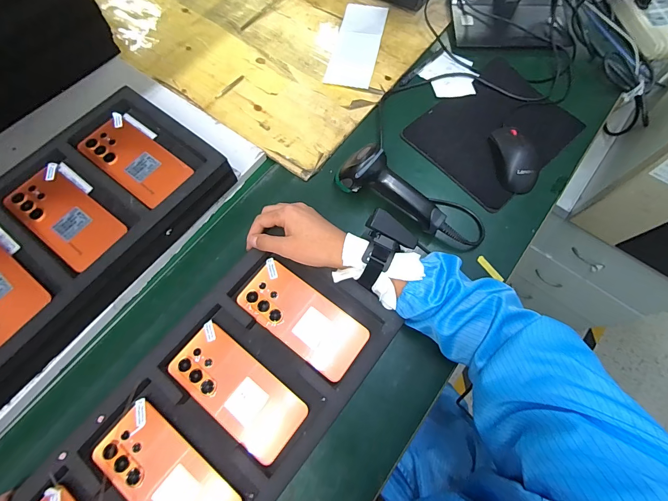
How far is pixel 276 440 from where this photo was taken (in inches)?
15.01

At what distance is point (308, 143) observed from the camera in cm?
53.9

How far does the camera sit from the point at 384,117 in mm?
556

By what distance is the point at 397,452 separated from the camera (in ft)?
1.30

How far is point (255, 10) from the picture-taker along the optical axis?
0.65 m

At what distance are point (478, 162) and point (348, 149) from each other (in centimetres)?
21.3

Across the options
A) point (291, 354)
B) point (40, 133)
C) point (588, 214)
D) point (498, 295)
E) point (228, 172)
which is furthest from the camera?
point (588, 214)

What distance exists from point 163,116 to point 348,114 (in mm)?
289

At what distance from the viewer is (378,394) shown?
415mm

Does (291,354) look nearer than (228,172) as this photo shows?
Yes

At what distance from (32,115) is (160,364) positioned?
50.2 centimetres

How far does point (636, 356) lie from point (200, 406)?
1427 millimetres

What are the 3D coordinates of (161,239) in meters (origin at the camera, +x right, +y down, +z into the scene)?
(-0.230, -0.015, 0.439)

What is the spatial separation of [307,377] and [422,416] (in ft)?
0.50

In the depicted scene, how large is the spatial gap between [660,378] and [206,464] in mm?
1456

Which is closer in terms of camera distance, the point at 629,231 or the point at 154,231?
the point at 154,231

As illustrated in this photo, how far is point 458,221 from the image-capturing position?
19.71 inches

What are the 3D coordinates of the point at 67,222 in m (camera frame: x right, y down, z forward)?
(-0.344, -0.037, 0.424)

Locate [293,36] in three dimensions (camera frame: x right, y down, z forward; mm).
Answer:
(-77, -411, 631)

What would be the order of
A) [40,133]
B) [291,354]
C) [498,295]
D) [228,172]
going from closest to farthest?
[498,295], [291,354], [228,172], [40,133]

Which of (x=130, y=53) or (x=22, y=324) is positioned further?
(x=130, y=53)

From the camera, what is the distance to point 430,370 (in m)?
0.42

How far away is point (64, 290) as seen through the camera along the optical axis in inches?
15.17
